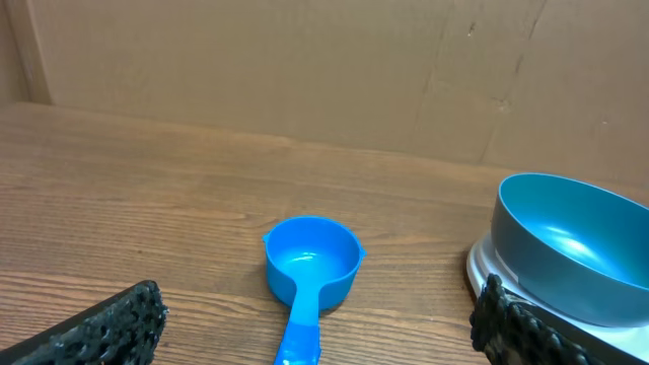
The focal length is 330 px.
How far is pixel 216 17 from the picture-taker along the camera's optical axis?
0.524m

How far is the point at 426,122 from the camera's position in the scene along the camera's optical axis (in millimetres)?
606

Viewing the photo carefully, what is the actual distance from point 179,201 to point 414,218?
302mm

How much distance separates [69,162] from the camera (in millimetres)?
444

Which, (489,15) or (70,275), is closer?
(70,275)

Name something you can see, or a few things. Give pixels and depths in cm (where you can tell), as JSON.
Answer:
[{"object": "brown cardboard wall", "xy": [305, 71], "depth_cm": 56.4}, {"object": "small blue scoop", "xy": [306, 279]}, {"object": "blue bowl", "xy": [568, 243], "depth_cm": 36.2}]

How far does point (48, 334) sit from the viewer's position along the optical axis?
6.3 cm

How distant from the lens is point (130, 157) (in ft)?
1.572

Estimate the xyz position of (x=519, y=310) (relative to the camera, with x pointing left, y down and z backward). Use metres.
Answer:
(-0.047, 0.031, -0.079)

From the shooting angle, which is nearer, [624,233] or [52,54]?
[624,233]

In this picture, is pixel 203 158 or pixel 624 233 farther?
pixel 203 158

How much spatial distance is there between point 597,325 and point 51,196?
1.841ft

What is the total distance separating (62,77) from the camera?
0.572 meters

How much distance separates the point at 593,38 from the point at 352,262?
0.561m

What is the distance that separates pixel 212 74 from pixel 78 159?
0.243m

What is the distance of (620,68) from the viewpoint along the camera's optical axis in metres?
0.555

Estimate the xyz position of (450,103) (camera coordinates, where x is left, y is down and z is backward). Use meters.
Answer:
(-0.224, -0.143, -0.589)

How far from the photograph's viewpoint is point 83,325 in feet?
0.219
